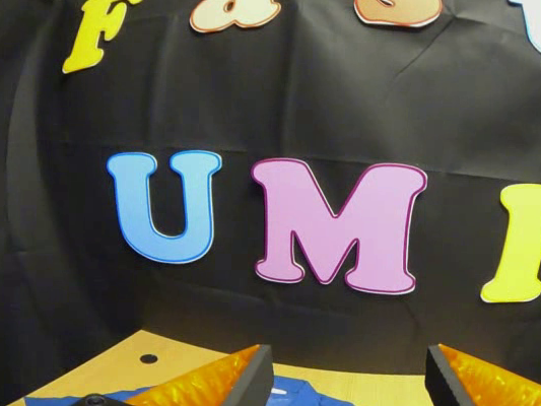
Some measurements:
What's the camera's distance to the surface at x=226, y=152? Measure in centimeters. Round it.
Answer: approximately 69 centimeters
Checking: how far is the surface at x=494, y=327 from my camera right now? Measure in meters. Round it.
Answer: approximately 0.58 meters
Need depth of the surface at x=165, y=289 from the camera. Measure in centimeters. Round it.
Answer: approximately 84 centimeters
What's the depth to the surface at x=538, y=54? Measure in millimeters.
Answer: approximately 456 millimeters
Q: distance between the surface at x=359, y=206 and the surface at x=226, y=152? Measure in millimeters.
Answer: approximately 309 millimeters
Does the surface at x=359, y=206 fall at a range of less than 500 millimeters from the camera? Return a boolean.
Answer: false
